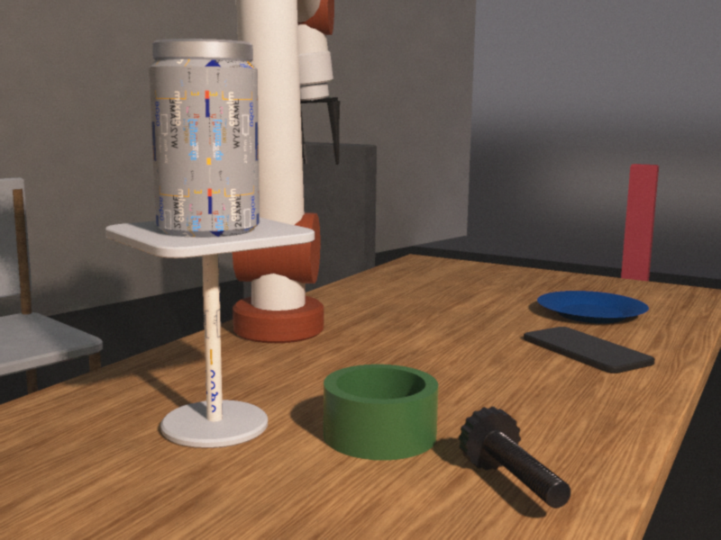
farther item, the phone near [589, 349] vs the bolt near [497, 444]: the phone
the point at [322, 356] distance to camera: 90 centimetres
the point at [1, 148] depth (from camera): 372 centimetres
the jar near [205, 137] camera distance: 61 centimetres
range the jar near [205, 137] to the point at [62, 234]: 365 centimetres
closer one (the point at [370, 138], the point at [62, 234]): the point at [62, 234]
the bolt near [497, 444] / the point at [579, 355] distance: 32 centimetres
the point at [251, 269] compared to the point at [498, 463], nearer: the point at [498, 463]
